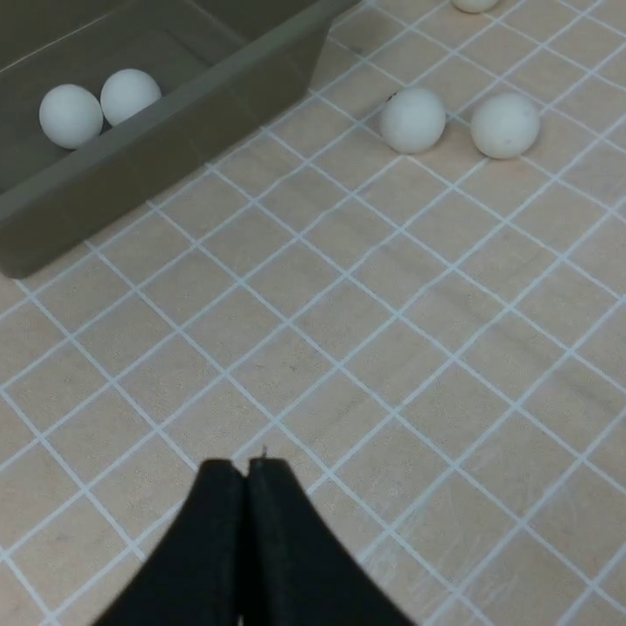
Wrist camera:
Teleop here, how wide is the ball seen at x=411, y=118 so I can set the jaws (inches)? 1.5 in.
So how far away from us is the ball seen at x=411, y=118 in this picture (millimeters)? 478 mm.
